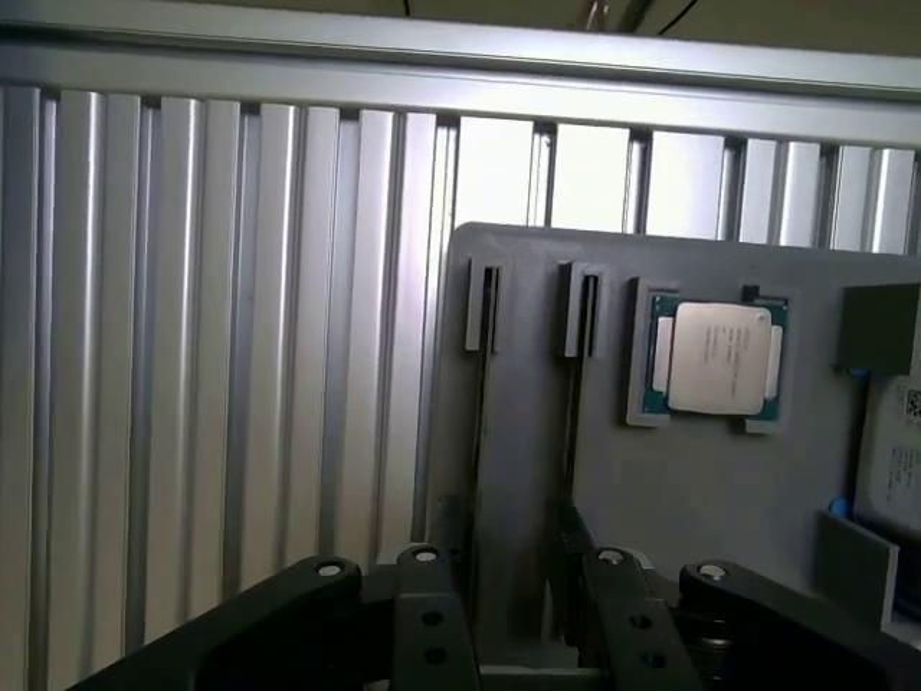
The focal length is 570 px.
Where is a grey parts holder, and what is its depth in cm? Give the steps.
Pixel: (536, 382)
Opposite edges: (432, 439), (848, 469)
Span in pixels = √((848 - 432)² + (469 - 439)²) = 417 px
Physical span ≈ 17.4 cm
Distance = focal length · physical span / span in pixels = 570 · 17.4 / 417 = 23.8 cm
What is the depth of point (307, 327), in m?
0.237
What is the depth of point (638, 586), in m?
0.097
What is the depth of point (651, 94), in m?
0.238
